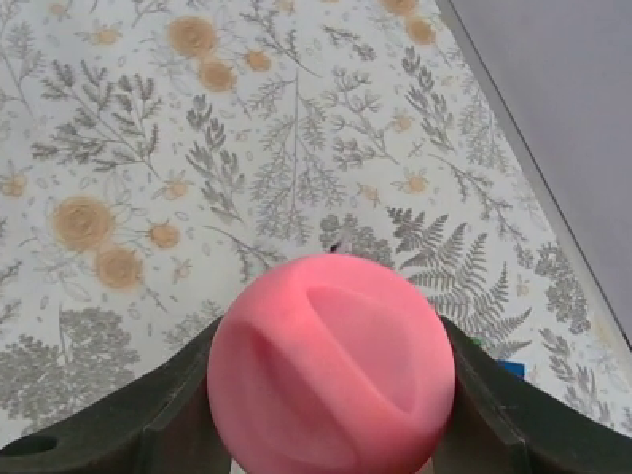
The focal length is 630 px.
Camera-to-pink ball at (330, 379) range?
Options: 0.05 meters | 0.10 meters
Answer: 0.10 meters
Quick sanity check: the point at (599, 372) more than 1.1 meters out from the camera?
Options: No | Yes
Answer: No
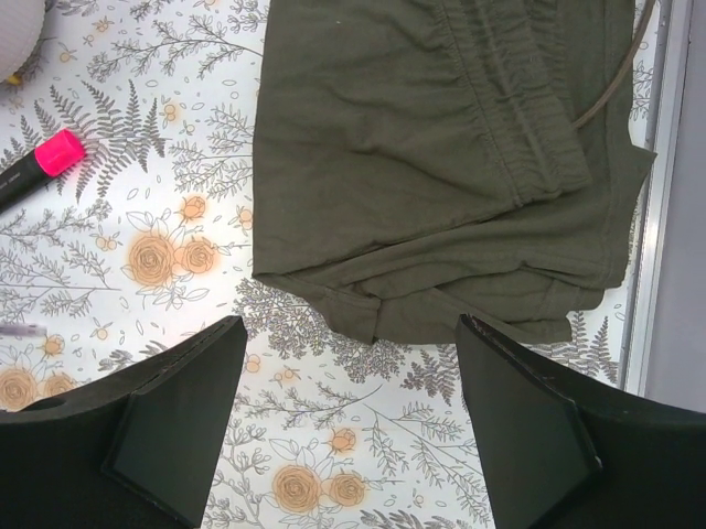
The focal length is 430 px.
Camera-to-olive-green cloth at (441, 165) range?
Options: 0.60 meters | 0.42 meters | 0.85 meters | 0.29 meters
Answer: 0.29 meters
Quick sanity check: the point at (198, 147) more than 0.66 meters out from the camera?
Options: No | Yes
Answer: No
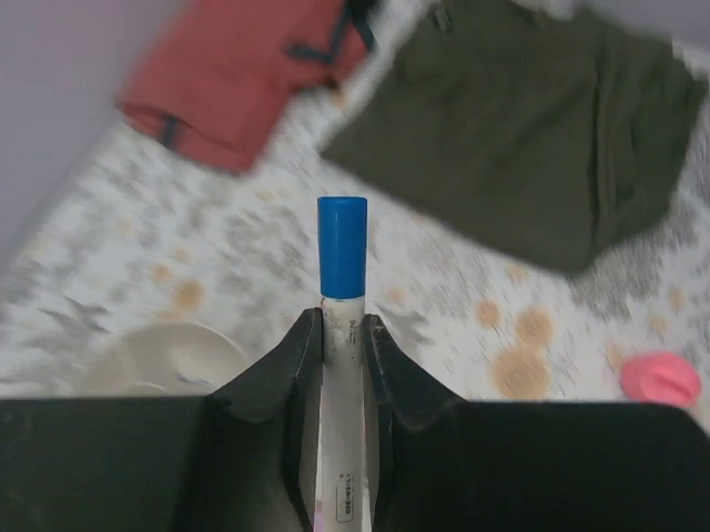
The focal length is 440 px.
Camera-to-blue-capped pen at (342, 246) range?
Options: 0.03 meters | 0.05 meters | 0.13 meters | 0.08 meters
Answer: 0.13 meters
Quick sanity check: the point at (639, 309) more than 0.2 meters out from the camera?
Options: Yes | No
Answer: Yes
